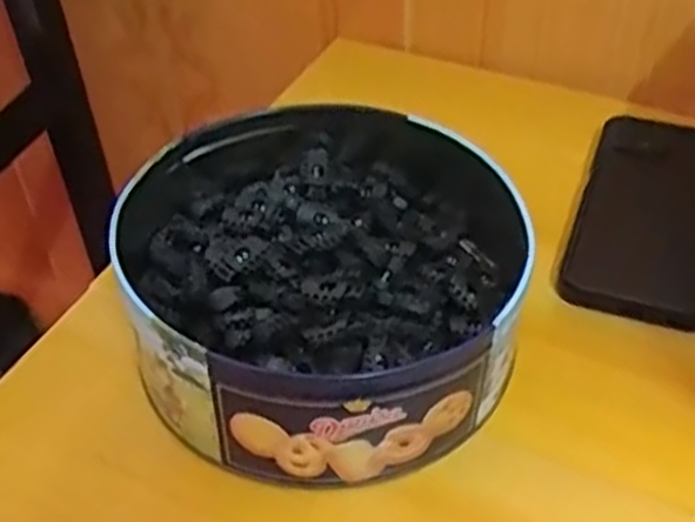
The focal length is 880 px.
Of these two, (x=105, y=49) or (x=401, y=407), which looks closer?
(x=401, y=407)

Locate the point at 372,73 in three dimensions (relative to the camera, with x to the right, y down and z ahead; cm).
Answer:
(1.8, -13.6, 64.1)

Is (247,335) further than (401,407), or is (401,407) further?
(247,335)

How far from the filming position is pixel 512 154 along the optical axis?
2.171 feet

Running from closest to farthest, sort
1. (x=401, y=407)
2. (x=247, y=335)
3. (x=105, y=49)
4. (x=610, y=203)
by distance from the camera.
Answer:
(x=401, y=407) → (x=247, y=335) → (x=610, y=203) → (x=105, y=49)

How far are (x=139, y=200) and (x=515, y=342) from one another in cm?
19.7

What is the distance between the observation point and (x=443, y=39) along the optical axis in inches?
24.84

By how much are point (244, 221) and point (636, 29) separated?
0.983 ft

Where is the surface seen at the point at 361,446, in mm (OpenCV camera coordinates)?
(6, 77, 364)

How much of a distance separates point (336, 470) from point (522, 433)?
0.298ft

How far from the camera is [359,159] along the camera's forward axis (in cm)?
49.7

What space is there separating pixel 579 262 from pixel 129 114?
17.30 inches

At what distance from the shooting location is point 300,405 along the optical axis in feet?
1.137

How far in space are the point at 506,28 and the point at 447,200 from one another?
0.571 feet

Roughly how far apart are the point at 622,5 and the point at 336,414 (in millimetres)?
358

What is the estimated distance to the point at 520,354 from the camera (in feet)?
1.414

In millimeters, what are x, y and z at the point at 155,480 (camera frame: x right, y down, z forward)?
(-91, 104, 413)

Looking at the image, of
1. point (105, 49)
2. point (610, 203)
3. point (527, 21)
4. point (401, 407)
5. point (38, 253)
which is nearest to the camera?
point (401, 407)

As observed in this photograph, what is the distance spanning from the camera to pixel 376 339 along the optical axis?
0.398 meters

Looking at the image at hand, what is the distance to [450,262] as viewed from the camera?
1.486 ft

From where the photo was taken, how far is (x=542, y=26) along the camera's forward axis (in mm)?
594

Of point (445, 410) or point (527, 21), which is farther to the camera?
point (527, 21)

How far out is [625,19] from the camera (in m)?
0.570
